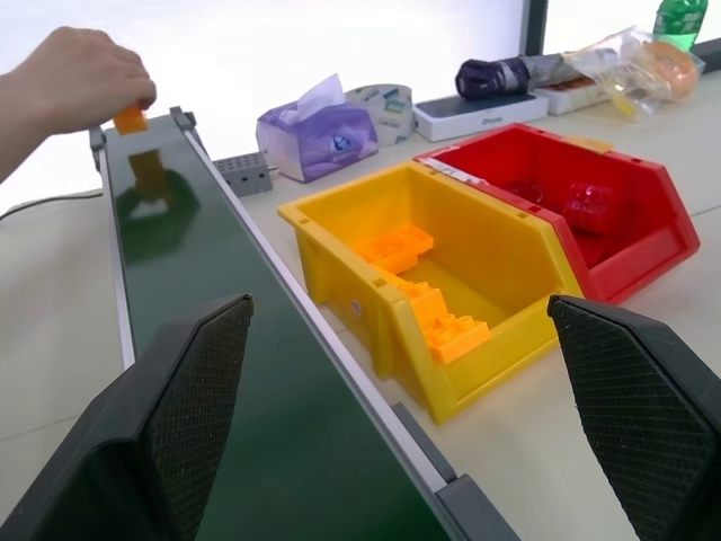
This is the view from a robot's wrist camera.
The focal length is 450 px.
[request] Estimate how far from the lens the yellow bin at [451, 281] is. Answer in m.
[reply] Roughly 0.350 m.
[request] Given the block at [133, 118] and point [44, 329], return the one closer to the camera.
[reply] Closer: point [44, 329]
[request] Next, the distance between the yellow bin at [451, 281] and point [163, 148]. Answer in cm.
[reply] Roughly 33.7 cm.
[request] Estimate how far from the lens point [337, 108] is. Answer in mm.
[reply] Its depth is about 552 mm.
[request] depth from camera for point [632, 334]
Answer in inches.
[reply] The depth is 3.0 in.
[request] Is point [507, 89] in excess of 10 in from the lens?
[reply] yes
